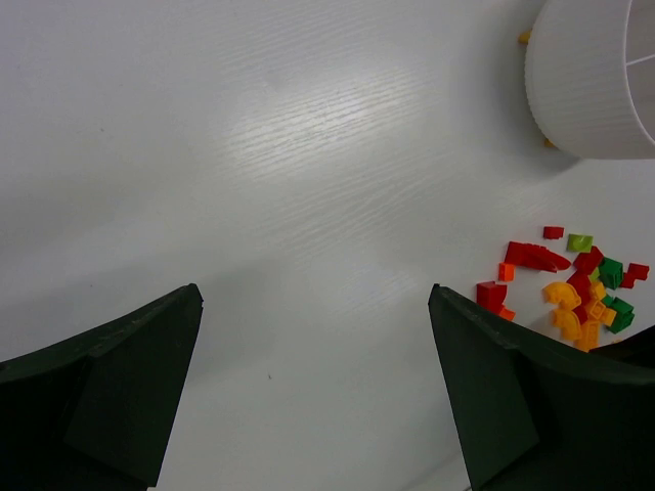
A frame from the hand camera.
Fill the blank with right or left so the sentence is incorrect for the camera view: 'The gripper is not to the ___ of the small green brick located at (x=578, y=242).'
Left

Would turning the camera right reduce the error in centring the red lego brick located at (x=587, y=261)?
Yes

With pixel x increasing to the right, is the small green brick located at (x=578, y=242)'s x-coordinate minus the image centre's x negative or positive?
Positive

